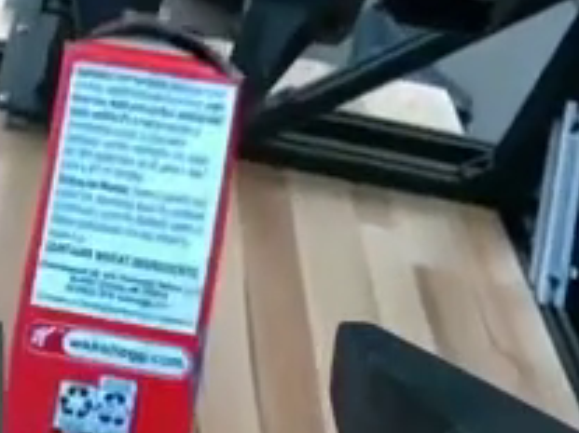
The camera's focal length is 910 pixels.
**Question:** From the camera's point of view, is the surface at (x=538, y=233) or the surface at (x=267, y=403) farther away?
**Answer:** surface at (x=538, y=233)

**Question:** Give me the depth of the surface at (x=325, y=275). Answer in inches. Digits only.
**Answer:** 26

**Question:** Find the real distance, not the image one, between the surface at (x=462, y=18) and the surface at (x=267, y=403). Answer in inches. Digits only.
**Answer:** 13

**Question:** What depth would a depth sensor at the camera report for the surface at (x=434, y=135) (inches)? Digits only.
**Answer:** 33

**Question:** Please tell me whether the surface at (x=342, y=238) or the surface at (x=462, y=18) is farther from the camera.
**Answer:** surface at (x=342, y=238)

